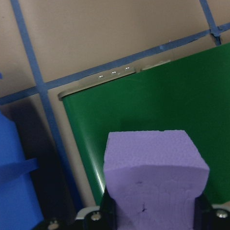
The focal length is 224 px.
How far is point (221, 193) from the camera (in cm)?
21.6
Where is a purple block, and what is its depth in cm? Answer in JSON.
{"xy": [154, 179], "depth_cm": 13.3}
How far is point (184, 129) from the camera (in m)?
0.221
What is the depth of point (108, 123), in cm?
21.7
